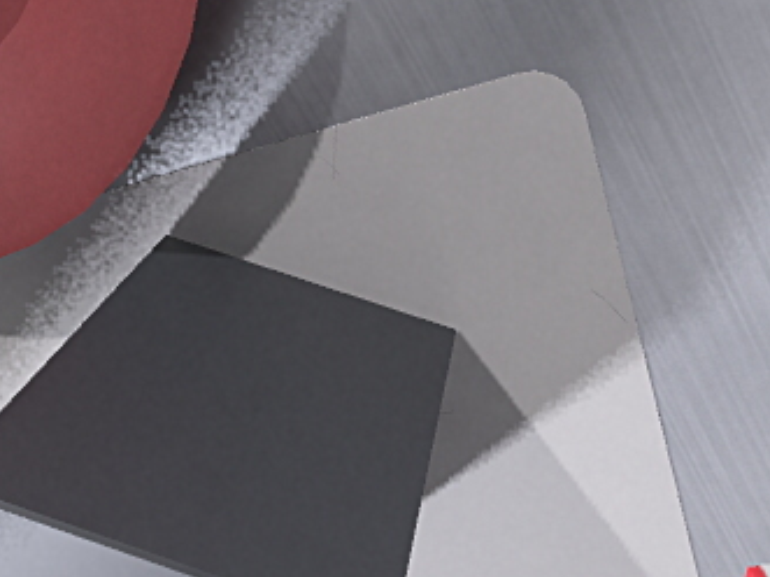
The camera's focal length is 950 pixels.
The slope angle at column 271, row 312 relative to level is 90 degrees.
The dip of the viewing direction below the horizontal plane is 62 degrees.
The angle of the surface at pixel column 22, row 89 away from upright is 64 degrees.
